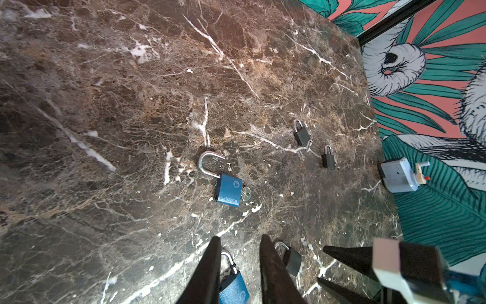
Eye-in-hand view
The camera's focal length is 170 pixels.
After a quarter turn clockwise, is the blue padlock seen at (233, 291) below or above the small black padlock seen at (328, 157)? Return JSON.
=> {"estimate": "above"}
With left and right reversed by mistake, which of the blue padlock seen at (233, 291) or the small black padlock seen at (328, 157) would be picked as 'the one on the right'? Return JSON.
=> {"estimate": "the blue padlock"}
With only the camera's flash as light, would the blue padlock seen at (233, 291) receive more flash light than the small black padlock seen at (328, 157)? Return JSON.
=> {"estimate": "yes"}
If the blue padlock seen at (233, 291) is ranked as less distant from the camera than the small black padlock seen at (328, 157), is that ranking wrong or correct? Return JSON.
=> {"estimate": "correct"}
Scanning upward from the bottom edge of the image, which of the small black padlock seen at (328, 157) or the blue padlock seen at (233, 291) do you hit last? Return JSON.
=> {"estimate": "the small black padlock"}
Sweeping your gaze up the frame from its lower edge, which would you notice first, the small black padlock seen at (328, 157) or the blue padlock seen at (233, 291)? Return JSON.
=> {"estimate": "the blue padlock"}
